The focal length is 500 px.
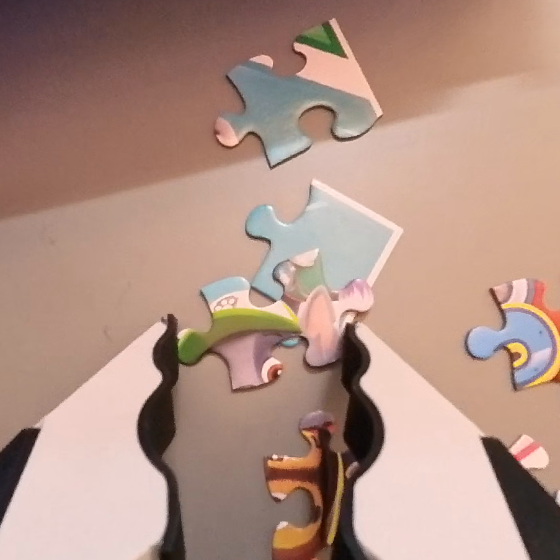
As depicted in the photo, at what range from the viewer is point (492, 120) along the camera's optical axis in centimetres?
17.2

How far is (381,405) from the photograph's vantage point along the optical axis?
9.7 cm

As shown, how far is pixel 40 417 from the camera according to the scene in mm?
147

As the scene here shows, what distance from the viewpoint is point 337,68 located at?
174 millimetres

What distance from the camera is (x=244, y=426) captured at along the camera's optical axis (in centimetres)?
14.9

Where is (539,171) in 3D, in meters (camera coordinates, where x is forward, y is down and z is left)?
(0.169, -0.032, -0.081)

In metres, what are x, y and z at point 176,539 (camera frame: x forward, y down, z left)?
(0.067, 0.038, 0.015)

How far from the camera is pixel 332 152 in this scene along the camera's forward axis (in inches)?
6.63

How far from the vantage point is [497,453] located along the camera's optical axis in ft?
0.277

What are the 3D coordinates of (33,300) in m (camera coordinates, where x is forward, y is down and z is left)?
(0.155, 0.008, 0.077)

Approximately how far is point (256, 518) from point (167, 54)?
148mm

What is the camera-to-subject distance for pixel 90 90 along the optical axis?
169 mm

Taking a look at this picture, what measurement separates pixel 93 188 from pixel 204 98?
45 millimetres

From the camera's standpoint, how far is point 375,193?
0.166 meters
